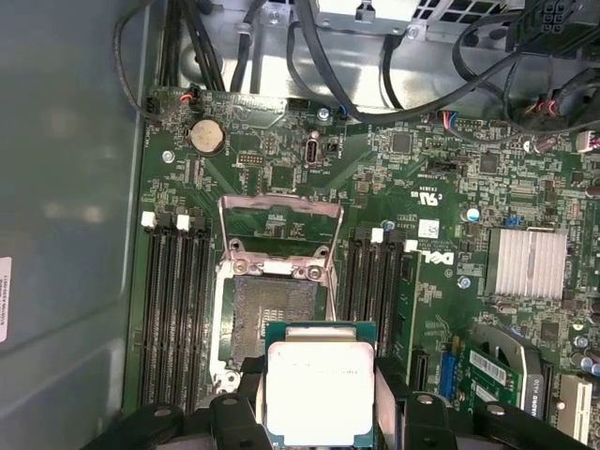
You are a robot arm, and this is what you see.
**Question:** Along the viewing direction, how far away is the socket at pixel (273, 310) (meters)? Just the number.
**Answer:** 0.235

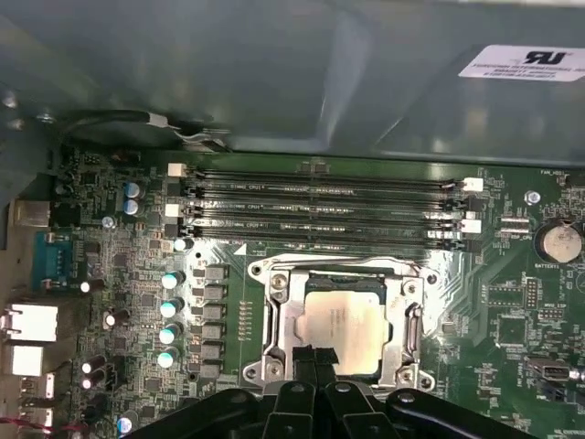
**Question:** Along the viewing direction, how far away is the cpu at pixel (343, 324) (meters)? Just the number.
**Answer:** 0.190

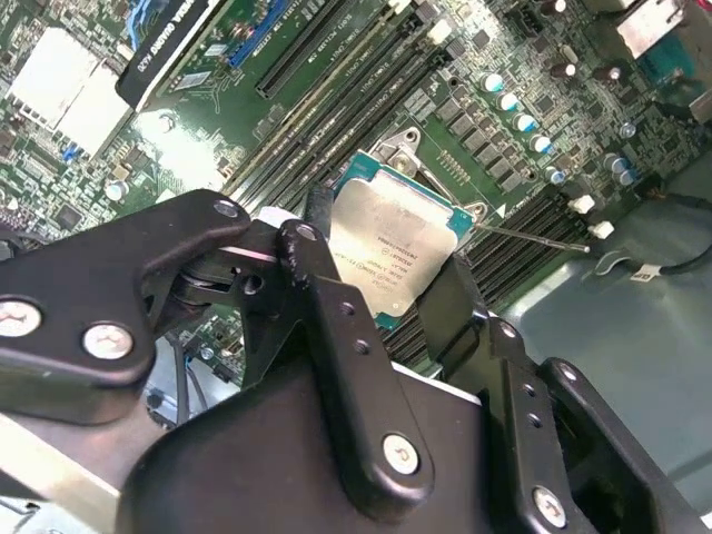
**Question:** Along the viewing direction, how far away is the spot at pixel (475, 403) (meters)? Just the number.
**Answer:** 0.092

